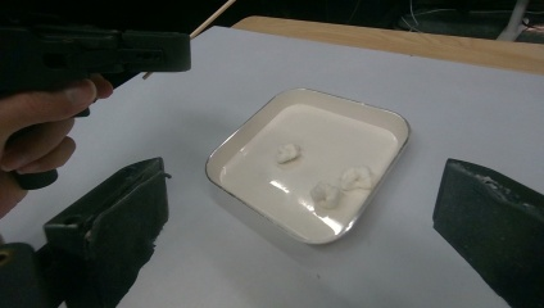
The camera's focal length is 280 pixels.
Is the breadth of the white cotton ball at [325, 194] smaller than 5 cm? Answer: Yep.
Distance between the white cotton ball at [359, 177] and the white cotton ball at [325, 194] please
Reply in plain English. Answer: It comes to 3.3 cm.
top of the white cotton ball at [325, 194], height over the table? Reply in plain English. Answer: It reaches 1.5 cm.
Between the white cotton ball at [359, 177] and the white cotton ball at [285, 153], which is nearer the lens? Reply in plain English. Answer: Should be the white cotton ball at [359, 177].
